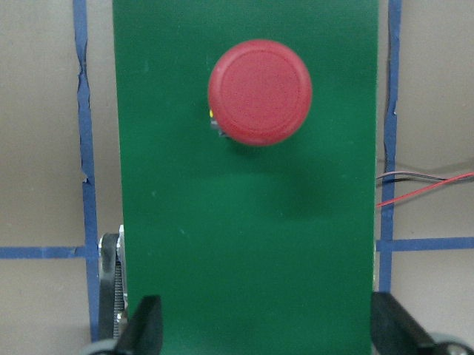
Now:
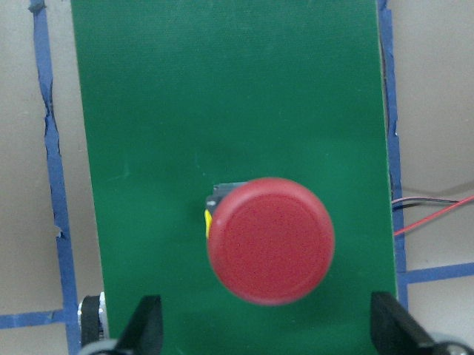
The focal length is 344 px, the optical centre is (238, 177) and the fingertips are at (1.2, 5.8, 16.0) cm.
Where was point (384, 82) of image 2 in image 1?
[388, 62]
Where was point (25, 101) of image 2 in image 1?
[62, 59]
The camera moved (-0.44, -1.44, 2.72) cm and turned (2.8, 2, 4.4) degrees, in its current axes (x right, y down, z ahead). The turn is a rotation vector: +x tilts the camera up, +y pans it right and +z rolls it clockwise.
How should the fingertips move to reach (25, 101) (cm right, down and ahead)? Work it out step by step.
Same point in image 1: (62, 59)
Lens distortion: small
With the camera's turn undone = (62, 59) rotated by (-2.8, -2, -4.4) degrees = (41, 90)
Shift in x = 41 - 25 = 16 px
Pixels from centre = 41 - 238 = -197 px
Depth = (focal length × move right - pixels from centre × move ahead) / shift = (344 × (-0.44) - (-197) × 2.72) / 16 = (-151.36 - (-535.84)) / 16 = 384.48 / 16 = 24.0 cm
Right of the camera = (x - centre x) × depth / focal length = (25 - 238) × 24.0 / 344 = -14.9 cm
Down from the camera = (y - centre y) × depth / focal length = (101 - 177) × 24.0 / 344 = -5.3 cm
From the fingertips = (right, down, depth) - fingertips = (-14.9, -5.3, 24.0) - (1.2, 5.8, 16.0) = (-16.1, -11.1, 8.0) cm
Between the fingers? no
